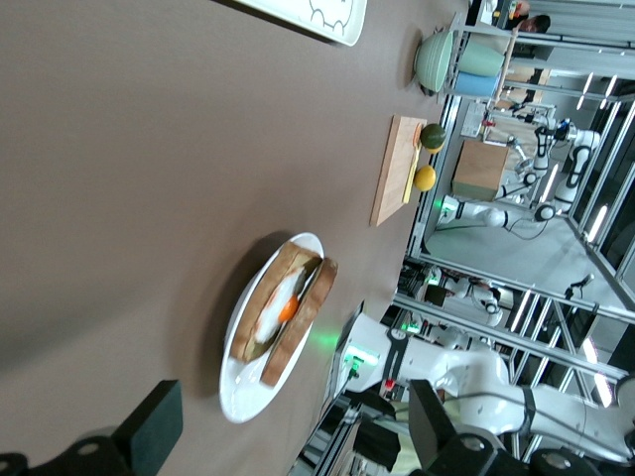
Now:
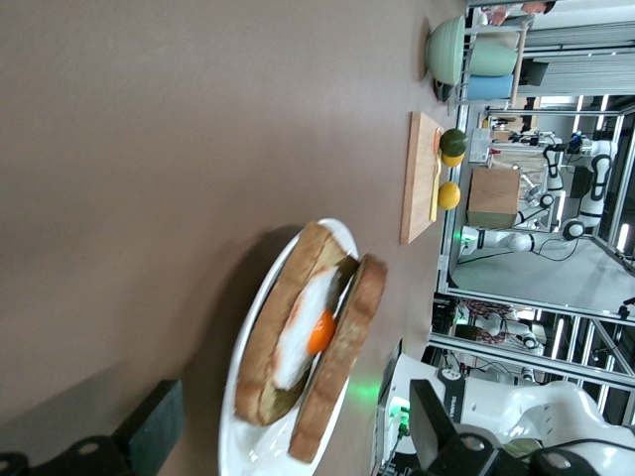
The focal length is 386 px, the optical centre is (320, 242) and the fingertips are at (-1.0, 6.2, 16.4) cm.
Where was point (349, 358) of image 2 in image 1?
[304, 329]
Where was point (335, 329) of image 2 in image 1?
[297, 309]
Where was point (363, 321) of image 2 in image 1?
[315, 307]
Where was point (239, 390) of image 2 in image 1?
[234, 341]
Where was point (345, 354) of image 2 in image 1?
[301, 326]
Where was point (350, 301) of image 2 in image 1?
[309, 292]
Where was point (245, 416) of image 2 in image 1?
[235, 356]
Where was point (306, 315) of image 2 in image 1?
[279, 300]
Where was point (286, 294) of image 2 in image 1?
[267, 286]
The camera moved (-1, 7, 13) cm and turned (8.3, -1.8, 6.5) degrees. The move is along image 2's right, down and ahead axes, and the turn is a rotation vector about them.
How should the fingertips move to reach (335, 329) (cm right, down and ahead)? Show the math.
Same point in image 1: (297, 309)
Lens distortion: small
Corrected for the turn = (297, 309) rotated by (-8.3, 1.8, -6.5) degrees = (320, 370)
Parallax in y = 370 - 329 = 41 px
Pixels from centre = 370 - 242 = 128 px
Depth = (focal length × move down - pixels from centre × move ahead) / parallax = (386 × 7 - 128 × 13) / 41 = (2702 - 1664) / 41 = 1038 / 41 = 25.3 cm
Right of the camera = (x - centre x) × depth / focal length = (335 - 320) × 25.3 / 386 = 1.0 cm
Down from the camera = (y - centre y) × depth / focal length = (329 - 242) × 25.3 / 386 = 5.7 cm
Offset = (right, down, depth) - fingertips = (1.0, 5.7, 25.3) - (-1.0, 6.2, 16.4) = (2.0, -0.5, 8.9) cm
Is that point where the fingertips would close? no
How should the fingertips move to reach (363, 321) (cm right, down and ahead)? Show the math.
Same point in image 1: (315, 307)
Lens distortion: small
Corrected for the turn = (315, 307) rotated by (-8.3, 1.8, -6.5) degrees = (338, 366)
Parallax in y = 366 - 321 = 45 px
Pixels from centre = 366 - 242 = 124 px
Depth = (focal length × move down - pixels from centre × move ahead) / parallax = (386 × 7 - 124 × 13) / 45 = (2702 - 1612) / 45 = 1090 / 45 = 24.2 cm
Right of the camera = (x - centre x) × depth / focal length = (363 - 320) × 24.2 / 386 = 2.7 cm
Down from the camera = (y - centre y) × depth / focal length = (321 - 242) × 24.2 / 386 = 5.0 cm
Offset = (right, down, depth) - fingertips = (2.7, 5.0, 24.2) - (-1.0, 6.2, 16.4) = (3.7, -1.2, 7.8) cm
Is that point where the fingertips would close? no
